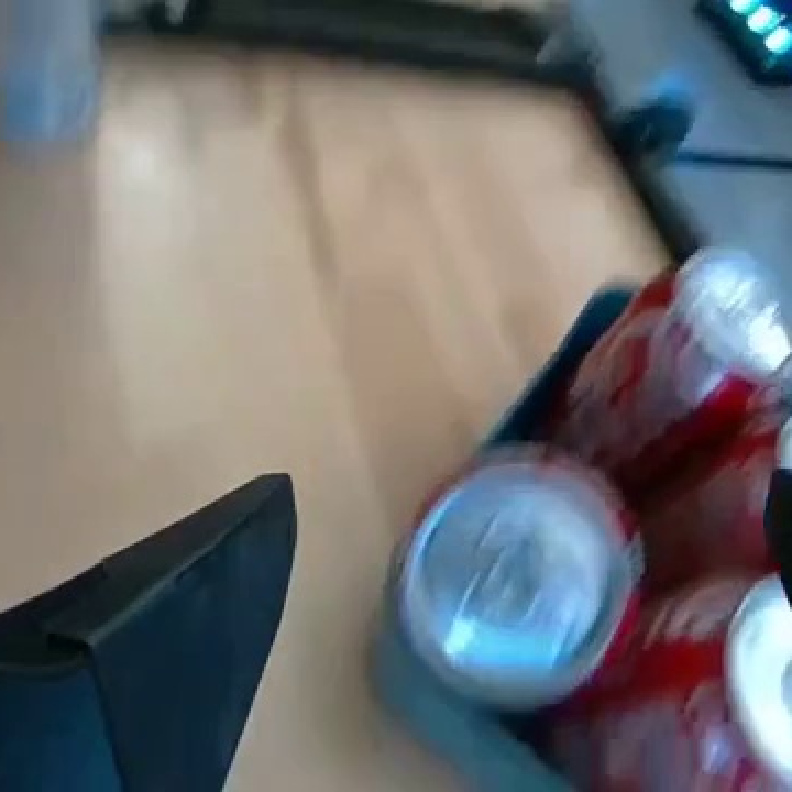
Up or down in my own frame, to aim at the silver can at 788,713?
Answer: down
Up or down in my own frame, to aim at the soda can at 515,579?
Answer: down
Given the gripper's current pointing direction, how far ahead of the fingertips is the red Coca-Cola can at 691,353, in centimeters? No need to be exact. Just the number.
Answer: 14
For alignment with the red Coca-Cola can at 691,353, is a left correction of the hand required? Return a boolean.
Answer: false
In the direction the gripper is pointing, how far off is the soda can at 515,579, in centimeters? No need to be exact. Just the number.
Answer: 6
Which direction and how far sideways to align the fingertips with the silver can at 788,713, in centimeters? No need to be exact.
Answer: 7 to the right
